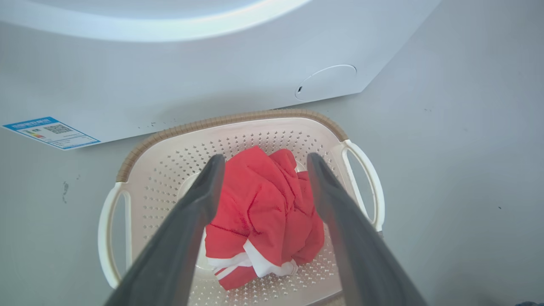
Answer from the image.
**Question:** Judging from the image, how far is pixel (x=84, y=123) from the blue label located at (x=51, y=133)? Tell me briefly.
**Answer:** approx 61 mm

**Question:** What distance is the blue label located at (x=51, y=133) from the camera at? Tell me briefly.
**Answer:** 321 mm from the camera.

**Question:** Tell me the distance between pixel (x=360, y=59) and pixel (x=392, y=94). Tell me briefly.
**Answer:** ~232 mm

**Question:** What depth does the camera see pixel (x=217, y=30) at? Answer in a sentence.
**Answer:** Its depth is about 227 mm.

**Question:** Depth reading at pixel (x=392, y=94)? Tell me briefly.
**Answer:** About 500 mm.

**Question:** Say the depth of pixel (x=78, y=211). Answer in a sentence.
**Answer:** Its depth is about 376 mm.

